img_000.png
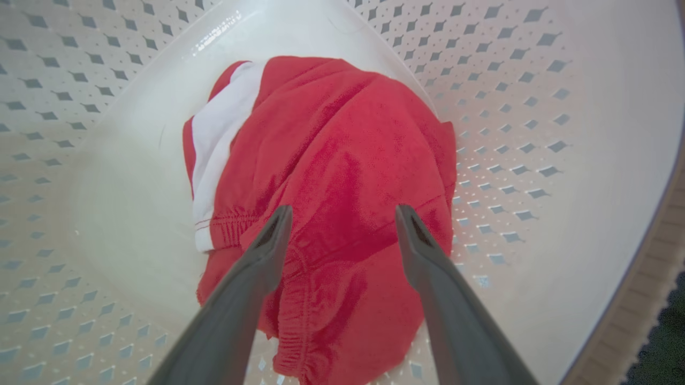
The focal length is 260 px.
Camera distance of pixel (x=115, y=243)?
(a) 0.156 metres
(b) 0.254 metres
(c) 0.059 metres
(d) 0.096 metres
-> a
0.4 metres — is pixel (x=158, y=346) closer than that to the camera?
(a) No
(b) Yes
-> b
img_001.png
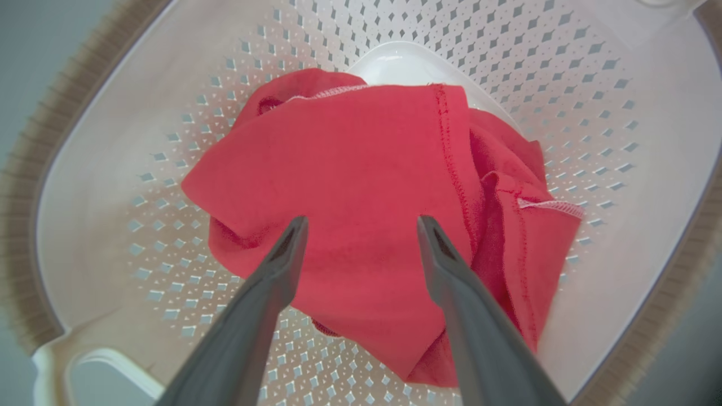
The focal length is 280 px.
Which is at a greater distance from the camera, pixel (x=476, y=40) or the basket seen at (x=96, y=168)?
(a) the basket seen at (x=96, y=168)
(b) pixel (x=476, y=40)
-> b
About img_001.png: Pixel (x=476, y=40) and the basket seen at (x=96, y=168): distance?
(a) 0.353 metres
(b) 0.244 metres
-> b
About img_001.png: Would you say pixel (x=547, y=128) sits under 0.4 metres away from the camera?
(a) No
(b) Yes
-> b
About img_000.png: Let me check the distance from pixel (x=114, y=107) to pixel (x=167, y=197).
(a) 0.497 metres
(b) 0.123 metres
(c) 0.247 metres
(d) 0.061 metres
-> d
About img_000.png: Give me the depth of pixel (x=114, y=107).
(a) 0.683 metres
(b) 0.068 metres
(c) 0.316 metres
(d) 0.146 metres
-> d
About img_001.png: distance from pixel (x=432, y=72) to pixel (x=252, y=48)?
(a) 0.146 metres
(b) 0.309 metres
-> a
